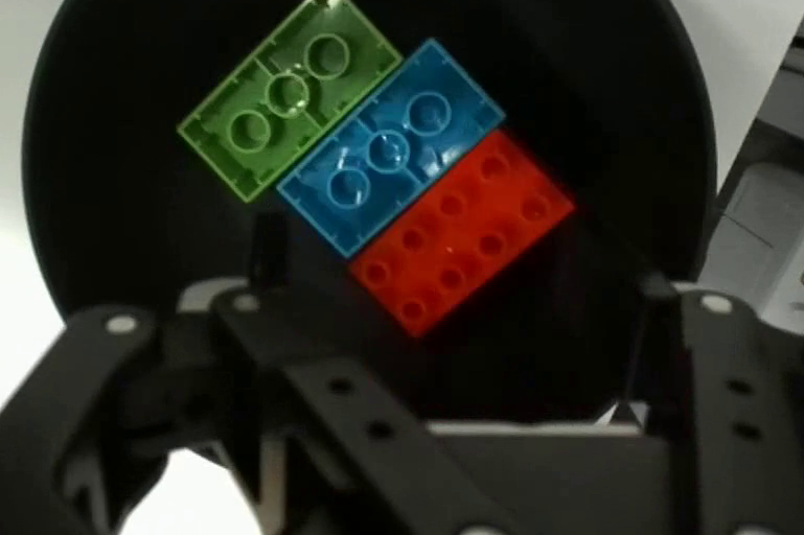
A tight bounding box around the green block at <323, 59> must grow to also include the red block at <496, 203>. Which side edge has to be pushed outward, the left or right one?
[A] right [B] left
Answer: A
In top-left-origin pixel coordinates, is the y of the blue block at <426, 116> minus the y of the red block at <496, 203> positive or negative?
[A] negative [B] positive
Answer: A
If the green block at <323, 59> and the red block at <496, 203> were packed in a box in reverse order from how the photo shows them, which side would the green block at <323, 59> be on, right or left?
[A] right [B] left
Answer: A
